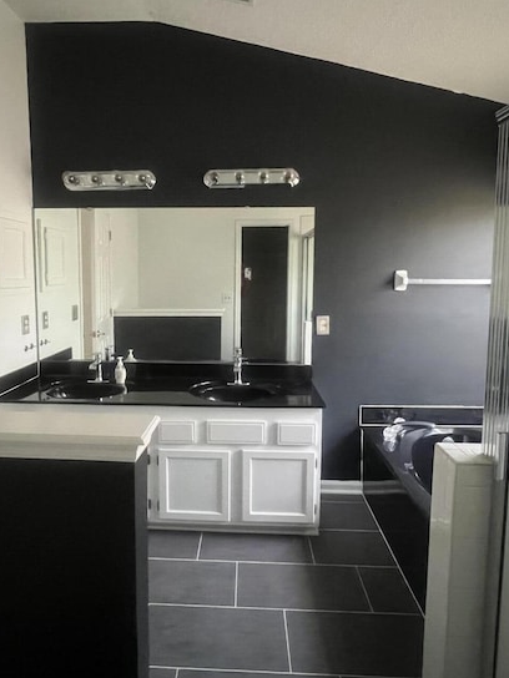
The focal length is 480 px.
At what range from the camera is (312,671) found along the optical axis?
1.92m

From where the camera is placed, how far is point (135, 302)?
308cm

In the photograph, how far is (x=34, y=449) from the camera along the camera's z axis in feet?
3.84

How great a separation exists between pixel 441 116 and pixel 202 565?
2958mm

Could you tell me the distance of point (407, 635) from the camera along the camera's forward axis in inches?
84.0

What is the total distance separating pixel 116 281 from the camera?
307 cm

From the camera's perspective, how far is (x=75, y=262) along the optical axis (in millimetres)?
3064

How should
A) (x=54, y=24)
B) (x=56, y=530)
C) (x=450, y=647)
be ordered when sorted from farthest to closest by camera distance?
(x=54, y=24), (x=450, y=647), (x=56, y=530)

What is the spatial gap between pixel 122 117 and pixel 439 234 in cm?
215

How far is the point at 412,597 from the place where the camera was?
2.36 metres

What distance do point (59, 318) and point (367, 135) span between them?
2.30 metres

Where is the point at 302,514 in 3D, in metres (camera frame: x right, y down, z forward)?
(0.26, 0.98, 2.80)

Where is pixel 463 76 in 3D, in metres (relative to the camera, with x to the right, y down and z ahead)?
(1.15, -1.46, 2.67)

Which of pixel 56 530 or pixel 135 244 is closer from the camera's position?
pixel 56 530

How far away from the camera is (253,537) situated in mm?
2812

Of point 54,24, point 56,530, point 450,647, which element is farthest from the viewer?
point 54,24

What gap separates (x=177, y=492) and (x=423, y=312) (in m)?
1.92

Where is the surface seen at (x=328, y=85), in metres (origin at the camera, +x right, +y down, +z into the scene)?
(0.45, -1.58, 2.93)

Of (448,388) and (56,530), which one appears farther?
(448,388)

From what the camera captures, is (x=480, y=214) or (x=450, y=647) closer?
(x=450, y=647)

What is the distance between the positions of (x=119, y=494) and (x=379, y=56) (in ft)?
8.66

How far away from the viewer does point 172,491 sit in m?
2.77

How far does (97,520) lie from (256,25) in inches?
102
